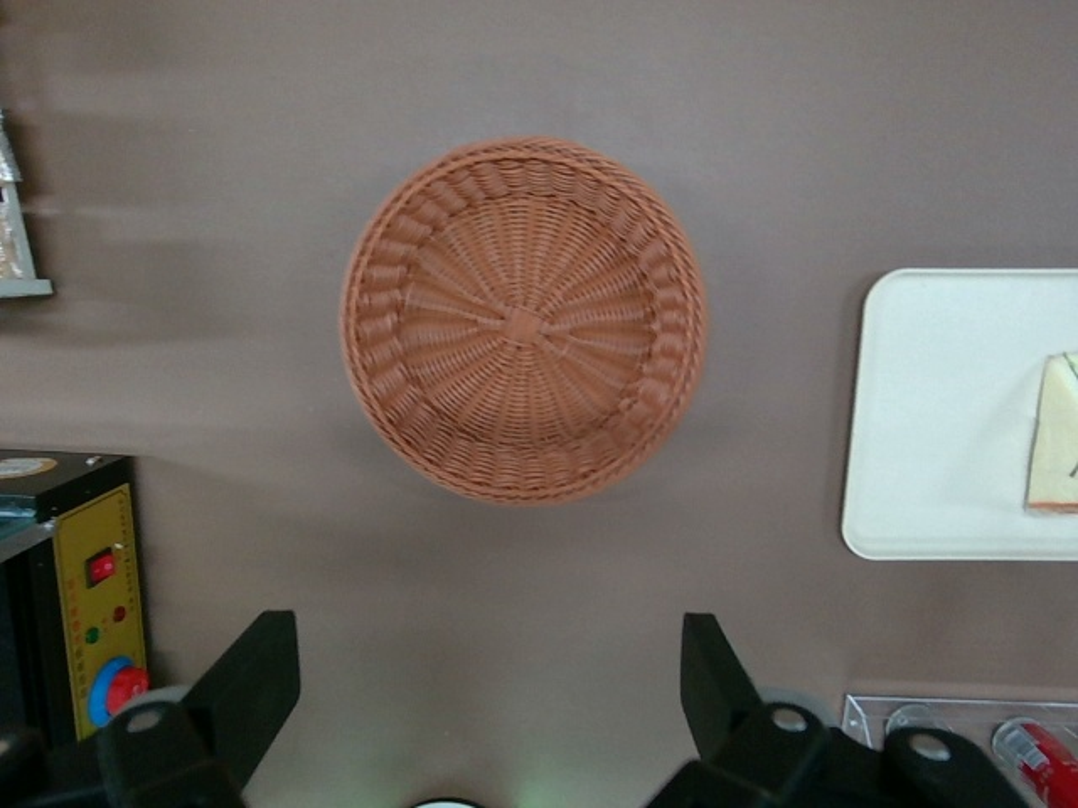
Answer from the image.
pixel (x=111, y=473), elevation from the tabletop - 3.5 cm
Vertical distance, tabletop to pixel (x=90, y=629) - 8.4 cm
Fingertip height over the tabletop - 43.0 cm
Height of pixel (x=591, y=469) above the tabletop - 4.2 cm
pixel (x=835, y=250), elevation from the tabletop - 0.0 cm
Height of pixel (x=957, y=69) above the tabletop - 0.0 cm
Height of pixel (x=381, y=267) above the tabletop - 3.8 cm
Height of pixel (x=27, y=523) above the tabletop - 12.6 cm
